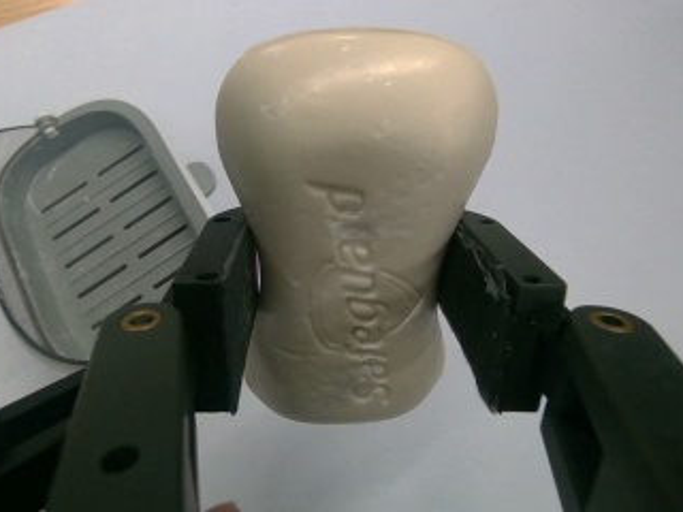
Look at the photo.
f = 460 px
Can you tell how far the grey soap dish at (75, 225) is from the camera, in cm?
20.5 cm

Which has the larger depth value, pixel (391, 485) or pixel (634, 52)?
Pixel (634, 52)

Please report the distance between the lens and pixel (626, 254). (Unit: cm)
26.8 cm

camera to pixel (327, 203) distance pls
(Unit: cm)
8.7 cm

